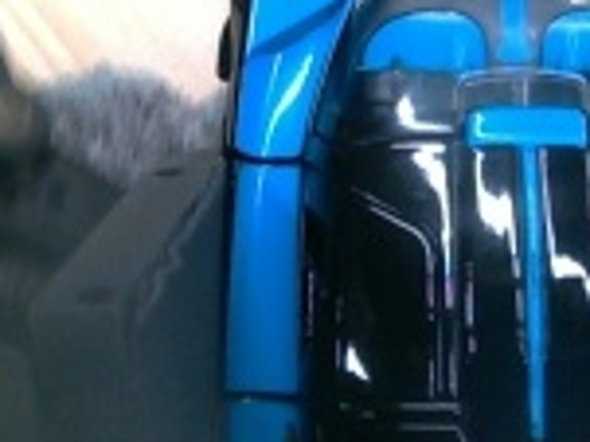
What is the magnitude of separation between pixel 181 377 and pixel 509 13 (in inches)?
1.83

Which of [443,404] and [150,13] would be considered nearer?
[443,404]

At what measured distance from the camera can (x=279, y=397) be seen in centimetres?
8.2

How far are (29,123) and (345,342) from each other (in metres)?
0.06

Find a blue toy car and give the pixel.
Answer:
[525, 170]

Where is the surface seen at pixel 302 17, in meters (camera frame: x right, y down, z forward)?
(0.001, -0.021, 0.086)

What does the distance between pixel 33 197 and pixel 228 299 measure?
0.150ft

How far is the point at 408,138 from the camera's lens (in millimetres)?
82

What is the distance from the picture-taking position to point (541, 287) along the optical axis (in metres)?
0.08

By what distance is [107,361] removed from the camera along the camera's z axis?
0.07 meters

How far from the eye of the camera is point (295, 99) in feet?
0.28

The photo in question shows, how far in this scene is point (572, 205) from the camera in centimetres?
7.7

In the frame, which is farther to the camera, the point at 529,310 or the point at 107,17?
the point at 107,17

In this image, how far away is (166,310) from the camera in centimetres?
7.1

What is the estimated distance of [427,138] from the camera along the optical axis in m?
0.08

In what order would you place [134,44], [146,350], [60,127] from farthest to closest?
[134,44]
[60,127]
[146,350]

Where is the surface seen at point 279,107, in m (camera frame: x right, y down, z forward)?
(-0.001, -0.011, 0.084)

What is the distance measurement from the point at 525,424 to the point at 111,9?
0.17 metres
